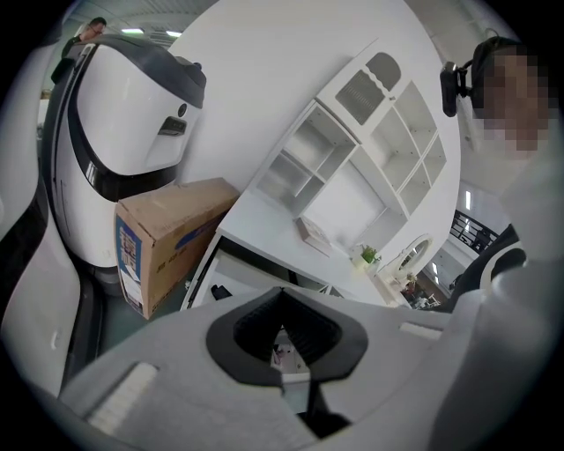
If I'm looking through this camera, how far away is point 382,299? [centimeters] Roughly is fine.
Roughly 70 cm.
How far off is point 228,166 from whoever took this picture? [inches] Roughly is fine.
Roughly 30 in.
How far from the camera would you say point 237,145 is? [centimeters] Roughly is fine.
Roughly 71 cm.
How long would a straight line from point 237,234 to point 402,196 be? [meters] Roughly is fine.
Roughly 1.30 m.
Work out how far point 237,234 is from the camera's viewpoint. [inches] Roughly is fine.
Roughly 12 in.
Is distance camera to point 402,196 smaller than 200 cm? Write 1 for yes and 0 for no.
1
